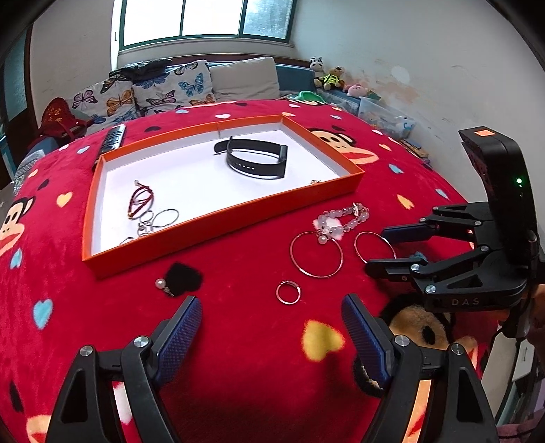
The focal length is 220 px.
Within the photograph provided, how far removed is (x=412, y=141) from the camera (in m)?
1.394

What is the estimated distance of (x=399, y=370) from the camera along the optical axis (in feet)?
0.172

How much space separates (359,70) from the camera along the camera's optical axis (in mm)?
1566

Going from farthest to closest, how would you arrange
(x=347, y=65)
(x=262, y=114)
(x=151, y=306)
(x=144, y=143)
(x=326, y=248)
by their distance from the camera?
(x=347, y=65)
(x=262, y=114)
(x=144, y=143)
(x=326, y=248)
(x=151, y=306)

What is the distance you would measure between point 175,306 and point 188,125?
1.117 ft

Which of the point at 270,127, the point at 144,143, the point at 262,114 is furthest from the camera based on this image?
the point at 262,114

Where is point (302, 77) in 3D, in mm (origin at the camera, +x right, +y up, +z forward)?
(296, 1431, 1769)

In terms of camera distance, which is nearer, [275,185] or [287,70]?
[275,185]

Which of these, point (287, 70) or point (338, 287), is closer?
point (338, 287)

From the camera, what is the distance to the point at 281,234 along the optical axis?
193 millimetres

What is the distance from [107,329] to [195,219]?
0.363 feet

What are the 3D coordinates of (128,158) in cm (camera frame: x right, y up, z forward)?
(-20.4, 9.4, 24.7)

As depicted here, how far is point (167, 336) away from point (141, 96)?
1705 millimetres

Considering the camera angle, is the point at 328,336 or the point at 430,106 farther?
the point at 430,106

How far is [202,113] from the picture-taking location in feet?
1.339

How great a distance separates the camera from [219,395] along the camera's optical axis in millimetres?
95

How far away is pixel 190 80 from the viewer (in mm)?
1263

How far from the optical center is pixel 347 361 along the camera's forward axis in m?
0.119

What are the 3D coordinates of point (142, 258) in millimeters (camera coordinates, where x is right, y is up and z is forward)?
(-104, -27, 148)

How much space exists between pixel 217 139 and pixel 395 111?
5.906ft

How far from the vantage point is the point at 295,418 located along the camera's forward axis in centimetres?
8.9

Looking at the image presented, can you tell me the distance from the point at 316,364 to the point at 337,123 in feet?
1.641

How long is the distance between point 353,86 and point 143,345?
2180 mm
